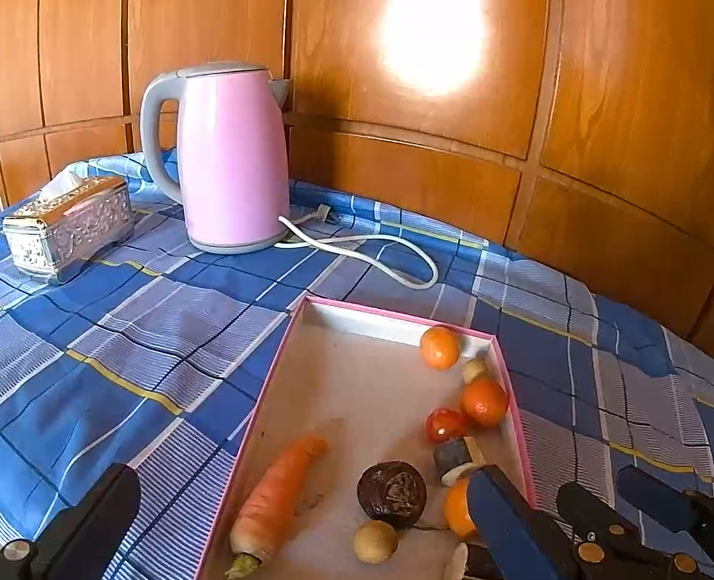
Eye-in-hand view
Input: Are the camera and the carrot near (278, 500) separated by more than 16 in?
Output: no
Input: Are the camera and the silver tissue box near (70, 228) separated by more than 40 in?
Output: no
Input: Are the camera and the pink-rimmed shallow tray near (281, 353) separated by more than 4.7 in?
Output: yes
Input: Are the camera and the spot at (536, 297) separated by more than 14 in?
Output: yes
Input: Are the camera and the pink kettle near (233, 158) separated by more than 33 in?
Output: no
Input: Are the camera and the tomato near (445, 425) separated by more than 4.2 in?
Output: yes
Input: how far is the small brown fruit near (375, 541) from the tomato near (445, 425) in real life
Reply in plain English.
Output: Roughly 4.1 in in a straight line.
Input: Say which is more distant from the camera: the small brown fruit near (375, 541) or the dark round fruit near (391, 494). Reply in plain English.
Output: The dark round fruit, I'd say.
